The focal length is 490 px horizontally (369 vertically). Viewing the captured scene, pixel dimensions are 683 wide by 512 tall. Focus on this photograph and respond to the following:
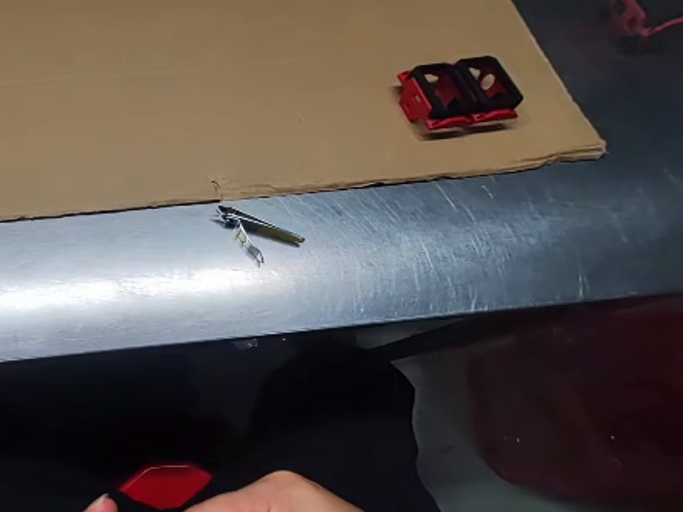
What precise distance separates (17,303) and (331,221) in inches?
8.49

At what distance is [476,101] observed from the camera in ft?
1.393

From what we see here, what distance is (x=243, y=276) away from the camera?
0.318 meters

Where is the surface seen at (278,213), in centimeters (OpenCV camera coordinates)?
(-3.9, -3.8, 34.7)

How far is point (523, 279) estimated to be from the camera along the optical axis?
0.388m

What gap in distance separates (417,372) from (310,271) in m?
0.965

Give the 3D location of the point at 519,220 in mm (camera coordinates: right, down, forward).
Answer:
(103, -26, 410)

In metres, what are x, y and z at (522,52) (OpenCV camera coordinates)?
(0.113, -0.192, 0.494)

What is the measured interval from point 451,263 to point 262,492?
23.4 centimetres

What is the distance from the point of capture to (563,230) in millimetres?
419

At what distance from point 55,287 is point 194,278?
0.290 feet

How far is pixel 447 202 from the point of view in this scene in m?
0.400

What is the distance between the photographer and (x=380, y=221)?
373mm

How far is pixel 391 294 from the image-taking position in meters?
0.349

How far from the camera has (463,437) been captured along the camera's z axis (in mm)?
1208

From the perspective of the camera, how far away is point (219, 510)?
18.6 cm

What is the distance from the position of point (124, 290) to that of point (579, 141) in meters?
0.340

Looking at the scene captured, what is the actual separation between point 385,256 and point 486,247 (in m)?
0.066
